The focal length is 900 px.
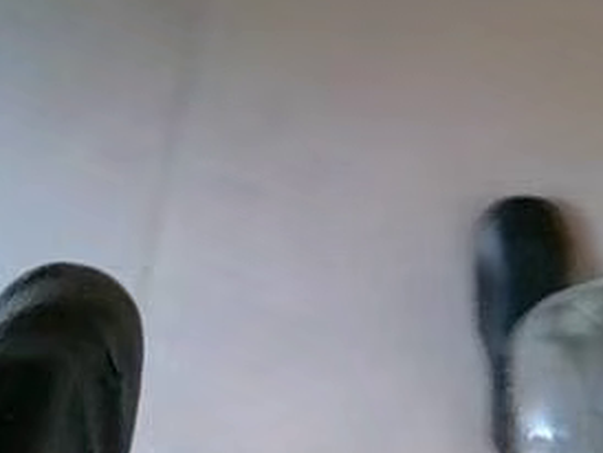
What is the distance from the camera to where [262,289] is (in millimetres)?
609

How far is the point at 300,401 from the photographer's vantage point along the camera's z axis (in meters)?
0.596

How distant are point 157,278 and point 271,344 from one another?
0.296 feet

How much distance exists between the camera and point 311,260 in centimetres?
60.6

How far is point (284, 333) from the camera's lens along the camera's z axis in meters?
0.610

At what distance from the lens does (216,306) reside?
61.3 cm

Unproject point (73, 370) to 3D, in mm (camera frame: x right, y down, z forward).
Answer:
(-19, 12, 77)

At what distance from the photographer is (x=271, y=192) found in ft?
1.991

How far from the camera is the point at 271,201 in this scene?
0.607 metres

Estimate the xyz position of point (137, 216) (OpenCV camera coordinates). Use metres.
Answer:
(-0.112, -0.006, 0.624)

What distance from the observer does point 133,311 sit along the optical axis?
0.338 ft

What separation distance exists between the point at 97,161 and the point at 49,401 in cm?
57.7

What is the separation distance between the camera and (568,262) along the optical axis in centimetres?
56.5

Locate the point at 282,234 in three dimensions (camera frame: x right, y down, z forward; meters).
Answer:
(-0.012, 0.005, 0.606)
